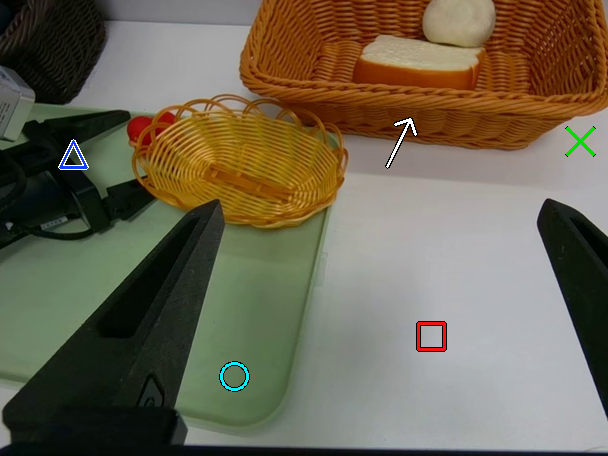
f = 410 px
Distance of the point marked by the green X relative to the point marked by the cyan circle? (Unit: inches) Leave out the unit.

14.7

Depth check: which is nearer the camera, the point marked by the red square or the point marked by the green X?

point marked by the red square

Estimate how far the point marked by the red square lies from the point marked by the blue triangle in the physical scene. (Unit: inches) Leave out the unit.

15.6

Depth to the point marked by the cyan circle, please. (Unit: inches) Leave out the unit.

12.2

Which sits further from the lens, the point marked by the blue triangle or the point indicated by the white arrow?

point marked by the blue triangle

